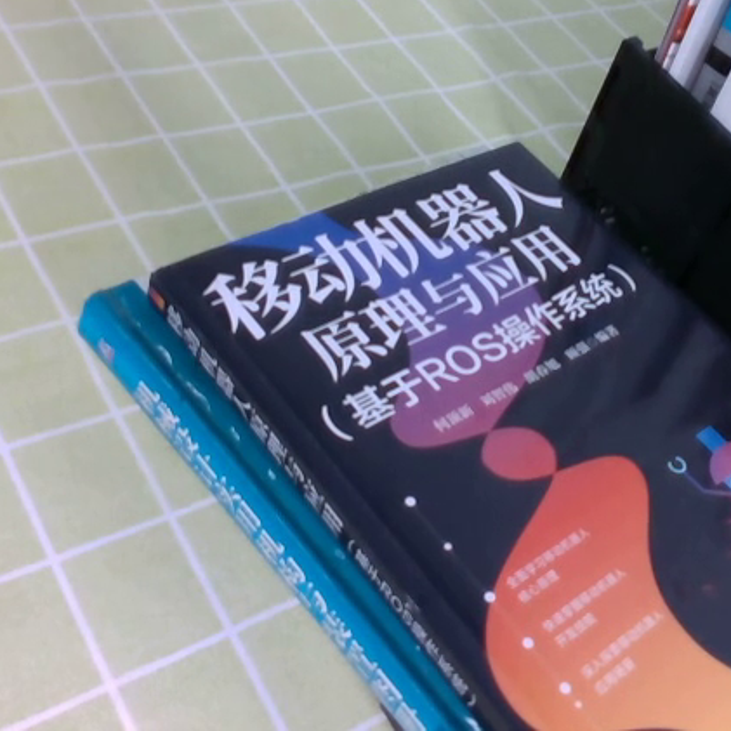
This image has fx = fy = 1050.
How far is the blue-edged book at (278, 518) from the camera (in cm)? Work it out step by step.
True size ≈ 2.2 cm
Opposite edges: (251, 540), (305, 498)
Size in pixels = √((305 - 251)² + (540 - 498)²) = 68 px
Depth = focal length · true size / size in pixels = 1050 · 2.2 / 68 = 34.0 cm
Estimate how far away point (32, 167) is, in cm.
46.1
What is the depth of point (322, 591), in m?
0.31
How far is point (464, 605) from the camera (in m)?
0.30
